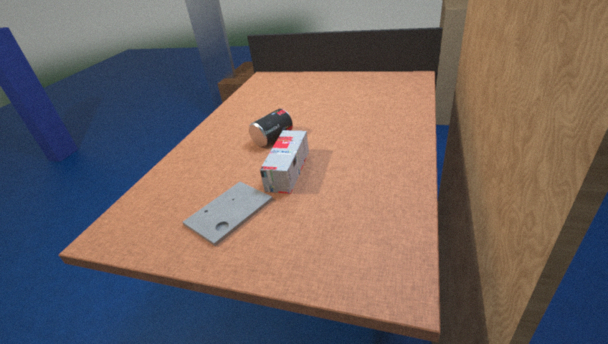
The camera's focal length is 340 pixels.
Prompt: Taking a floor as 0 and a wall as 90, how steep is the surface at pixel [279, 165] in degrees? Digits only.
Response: 0

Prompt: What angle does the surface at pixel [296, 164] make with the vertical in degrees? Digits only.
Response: 0

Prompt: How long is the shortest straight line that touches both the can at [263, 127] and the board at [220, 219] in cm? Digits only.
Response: 15.6

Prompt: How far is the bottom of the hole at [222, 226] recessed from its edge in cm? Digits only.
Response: 0.8

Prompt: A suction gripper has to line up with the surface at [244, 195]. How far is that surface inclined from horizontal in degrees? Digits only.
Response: 0

